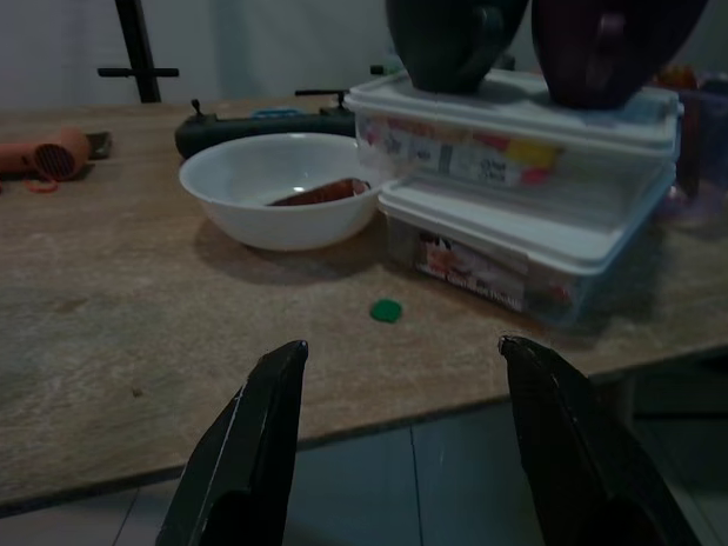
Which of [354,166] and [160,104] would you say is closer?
[354,166]

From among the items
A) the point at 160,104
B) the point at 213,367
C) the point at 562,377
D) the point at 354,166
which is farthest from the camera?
the point at 160,104

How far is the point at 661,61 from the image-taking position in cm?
28.5

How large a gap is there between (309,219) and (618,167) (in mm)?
182

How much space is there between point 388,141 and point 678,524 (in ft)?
0.984

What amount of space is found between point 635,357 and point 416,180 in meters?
0.173

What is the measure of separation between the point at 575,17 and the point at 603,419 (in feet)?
0.889

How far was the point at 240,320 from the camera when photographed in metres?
0.284

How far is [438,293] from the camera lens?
0.311 meters

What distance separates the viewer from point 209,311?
0.955 feet

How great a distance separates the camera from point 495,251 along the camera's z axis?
10.91 inches

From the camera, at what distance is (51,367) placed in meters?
0.248

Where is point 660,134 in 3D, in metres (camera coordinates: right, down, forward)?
(0.161, -0.075, 0.260)

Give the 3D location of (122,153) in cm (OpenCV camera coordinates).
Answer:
(-27.5, -13.6, 54.1)

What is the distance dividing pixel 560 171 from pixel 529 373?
221 millimetres

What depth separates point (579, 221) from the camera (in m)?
0.285

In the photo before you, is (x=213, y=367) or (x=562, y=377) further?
(x=213, y=367)

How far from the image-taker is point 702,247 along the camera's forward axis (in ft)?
1.224

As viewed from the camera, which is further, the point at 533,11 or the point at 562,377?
the point at 533,11

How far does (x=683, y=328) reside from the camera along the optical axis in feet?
0.940

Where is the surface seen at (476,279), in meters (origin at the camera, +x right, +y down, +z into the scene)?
(0.070, 0.004, 0.299)

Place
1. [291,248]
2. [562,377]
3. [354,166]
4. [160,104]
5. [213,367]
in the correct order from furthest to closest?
[160,104], [354,166], [291,248], [213,367], [562,377]

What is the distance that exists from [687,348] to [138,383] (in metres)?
0.298
